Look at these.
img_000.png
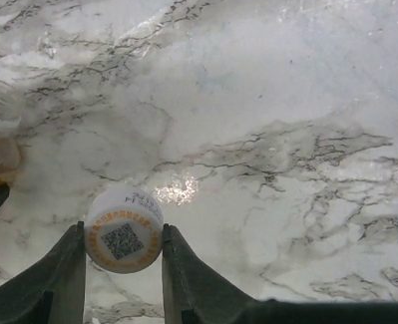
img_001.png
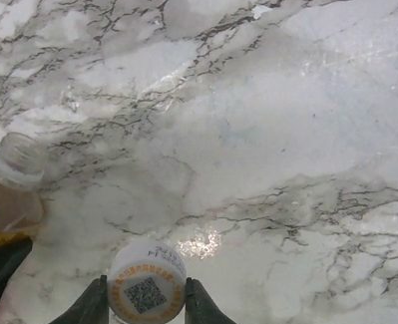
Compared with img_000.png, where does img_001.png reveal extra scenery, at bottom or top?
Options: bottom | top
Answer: top
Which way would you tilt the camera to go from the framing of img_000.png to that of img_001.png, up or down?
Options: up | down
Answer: up
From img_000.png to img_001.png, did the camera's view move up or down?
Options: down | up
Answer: up
